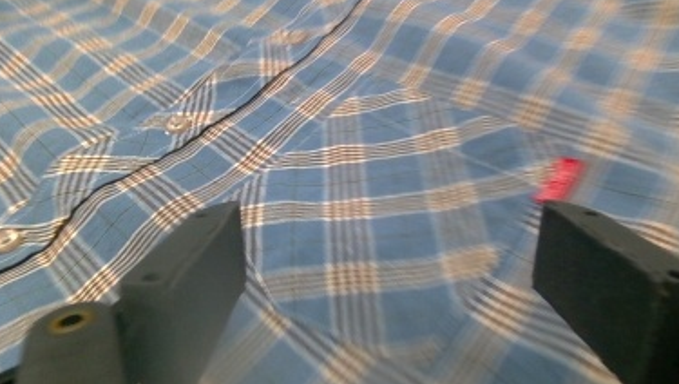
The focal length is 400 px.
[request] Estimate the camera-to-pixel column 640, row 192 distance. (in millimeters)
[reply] 157 mm
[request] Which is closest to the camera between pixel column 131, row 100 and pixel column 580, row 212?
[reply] pixel column 580, row 212
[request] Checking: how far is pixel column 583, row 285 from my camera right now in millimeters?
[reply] 80 mm
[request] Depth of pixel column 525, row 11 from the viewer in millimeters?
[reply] 235 mm
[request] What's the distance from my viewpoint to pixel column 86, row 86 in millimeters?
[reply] 244 mm
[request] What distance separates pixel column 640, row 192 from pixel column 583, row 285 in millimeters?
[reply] 108 mm
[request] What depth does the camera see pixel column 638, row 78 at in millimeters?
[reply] 196 mm
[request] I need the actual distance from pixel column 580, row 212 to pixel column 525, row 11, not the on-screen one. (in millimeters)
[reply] 196 mm
